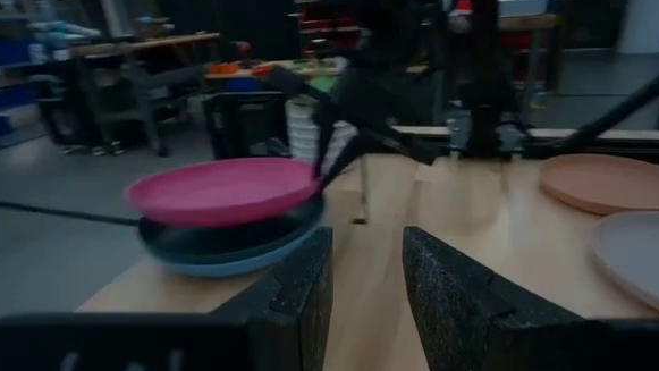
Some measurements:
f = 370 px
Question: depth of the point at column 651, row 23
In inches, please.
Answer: Looks like 161.6 inches.

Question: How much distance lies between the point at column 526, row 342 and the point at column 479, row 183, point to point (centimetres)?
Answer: Straight line: 56.2 centimetres.

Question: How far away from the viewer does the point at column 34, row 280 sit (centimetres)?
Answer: Roughly 200.7 centimetres.

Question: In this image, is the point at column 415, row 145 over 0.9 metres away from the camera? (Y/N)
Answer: N

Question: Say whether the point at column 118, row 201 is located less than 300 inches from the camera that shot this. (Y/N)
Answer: Y

